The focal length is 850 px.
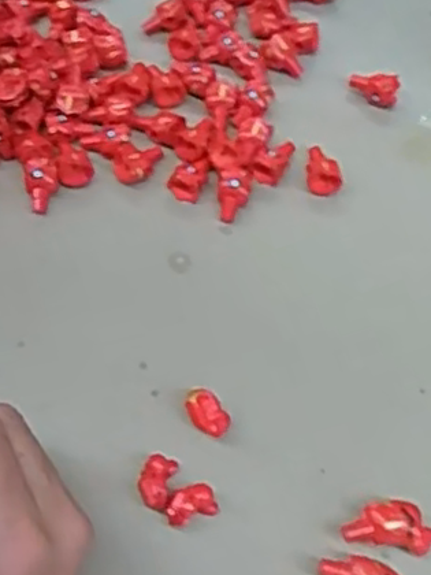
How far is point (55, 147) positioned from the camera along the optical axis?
413 mm

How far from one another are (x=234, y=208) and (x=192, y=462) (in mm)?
121

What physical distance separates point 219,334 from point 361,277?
7.3 centimetres

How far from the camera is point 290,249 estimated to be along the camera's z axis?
0.407 metres

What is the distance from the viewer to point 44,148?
16.01 inches

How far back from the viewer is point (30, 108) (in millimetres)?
410

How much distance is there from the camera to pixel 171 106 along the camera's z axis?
0.434 metres

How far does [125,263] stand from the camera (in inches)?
15.60

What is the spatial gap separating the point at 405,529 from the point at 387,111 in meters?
0.212

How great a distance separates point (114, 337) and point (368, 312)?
117mm

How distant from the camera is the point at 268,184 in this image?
41.6cm

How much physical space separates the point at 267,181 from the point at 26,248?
0.396 ft

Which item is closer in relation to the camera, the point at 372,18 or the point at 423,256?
the point at 423,256

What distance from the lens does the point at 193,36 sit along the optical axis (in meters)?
0.445

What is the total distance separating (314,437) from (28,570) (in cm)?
14.6

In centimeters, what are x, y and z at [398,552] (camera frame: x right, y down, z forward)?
(7.3, 10.5, 35.5)

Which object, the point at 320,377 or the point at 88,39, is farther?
the point at 88,39

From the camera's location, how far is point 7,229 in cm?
40.1

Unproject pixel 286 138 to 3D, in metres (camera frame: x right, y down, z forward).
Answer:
(0.036, -0.075, 0.424)

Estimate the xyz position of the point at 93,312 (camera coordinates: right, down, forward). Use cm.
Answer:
(-5.5, 1.1, 38.6)

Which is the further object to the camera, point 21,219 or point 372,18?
point 372,18
